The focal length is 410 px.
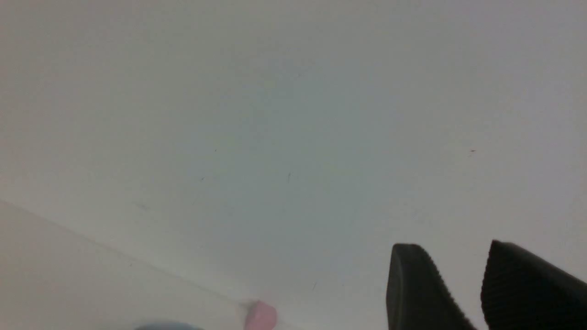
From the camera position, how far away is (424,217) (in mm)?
605

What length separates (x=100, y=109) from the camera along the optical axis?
1.655ft

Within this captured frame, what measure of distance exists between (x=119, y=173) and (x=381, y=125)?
1.139ft

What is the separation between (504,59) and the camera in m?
0.505

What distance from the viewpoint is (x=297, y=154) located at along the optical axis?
54.5 cm

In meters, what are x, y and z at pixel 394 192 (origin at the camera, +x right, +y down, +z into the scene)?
(0.139, 0.031, 0.582)

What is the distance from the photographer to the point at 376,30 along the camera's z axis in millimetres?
479

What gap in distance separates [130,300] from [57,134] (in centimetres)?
22.8

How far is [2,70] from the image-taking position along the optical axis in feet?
1.565

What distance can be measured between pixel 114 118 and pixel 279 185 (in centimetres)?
22.4

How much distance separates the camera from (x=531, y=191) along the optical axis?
59.6 cm

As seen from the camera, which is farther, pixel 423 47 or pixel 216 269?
pixel 216 269

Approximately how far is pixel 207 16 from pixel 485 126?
1.227 ft

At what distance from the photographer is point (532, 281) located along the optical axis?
0.317 feet

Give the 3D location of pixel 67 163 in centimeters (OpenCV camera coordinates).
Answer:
(-29.3, -0.9, 53.4)

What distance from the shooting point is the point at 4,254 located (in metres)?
0.487

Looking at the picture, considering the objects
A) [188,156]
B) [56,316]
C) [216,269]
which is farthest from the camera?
[216,269]

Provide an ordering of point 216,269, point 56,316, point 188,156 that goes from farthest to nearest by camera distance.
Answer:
point 216,269 > point 188,156 > point 56,316

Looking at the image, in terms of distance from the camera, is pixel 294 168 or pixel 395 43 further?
pixel 294 168

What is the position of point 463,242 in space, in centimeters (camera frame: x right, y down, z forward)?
(25.4, 11.0, 62.9)

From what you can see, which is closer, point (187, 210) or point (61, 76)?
point (61, 76)

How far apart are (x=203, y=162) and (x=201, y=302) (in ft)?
0.694

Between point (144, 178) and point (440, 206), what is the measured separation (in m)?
0.413
